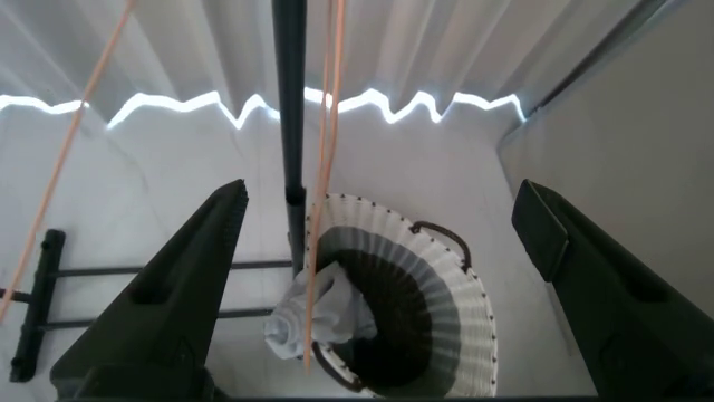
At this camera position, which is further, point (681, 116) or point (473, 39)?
point (473, 39)

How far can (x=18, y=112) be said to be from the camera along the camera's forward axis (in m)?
1.168

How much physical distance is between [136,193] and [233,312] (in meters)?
0.496

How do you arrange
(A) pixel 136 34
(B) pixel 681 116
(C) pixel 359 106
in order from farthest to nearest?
(C) pixel 359 106 > (A) pixel 136 34 > (B) pixel 681 116

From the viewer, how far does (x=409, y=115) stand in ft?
4.582

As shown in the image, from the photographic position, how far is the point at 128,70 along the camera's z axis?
112.1 centimetres

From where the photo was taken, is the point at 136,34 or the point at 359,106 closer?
the point at 136,34

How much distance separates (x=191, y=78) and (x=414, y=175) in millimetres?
823

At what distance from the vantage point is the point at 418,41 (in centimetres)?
109.5

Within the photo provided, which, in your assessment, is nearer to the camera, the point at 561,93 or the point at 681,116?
the point at 681,116

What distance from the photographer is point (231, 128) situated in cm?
126.2

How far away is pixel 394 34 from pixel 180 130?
2.561ft

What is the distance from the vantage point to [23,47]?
0.981m

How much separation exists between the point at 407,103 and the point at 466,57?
280 mm

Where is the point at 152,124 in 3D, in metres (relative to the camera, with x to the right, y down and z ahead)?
(-0.692, -0.263, 1.223)

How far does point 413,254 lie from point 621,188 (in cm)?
61.8

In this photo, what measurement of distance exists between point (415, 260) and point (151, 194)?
85.9 centimetres

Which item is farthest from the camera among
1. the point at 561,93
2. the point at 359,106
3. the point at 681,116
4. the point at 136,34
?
the point at 359,106

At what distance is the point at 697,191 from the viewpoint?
80.0 cm

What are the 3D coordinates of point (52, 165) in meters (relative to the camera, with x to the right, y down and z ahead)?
(-0.956, -0.113, 1.125)

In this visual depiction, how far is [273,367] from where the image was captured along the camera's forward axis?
1.019 metres

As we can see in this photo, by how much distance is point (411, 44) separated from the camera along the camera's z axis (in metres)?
1.118

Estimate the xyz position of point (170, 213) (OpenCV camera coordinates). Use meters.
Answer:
(-0.583, 0.040, 1.134)
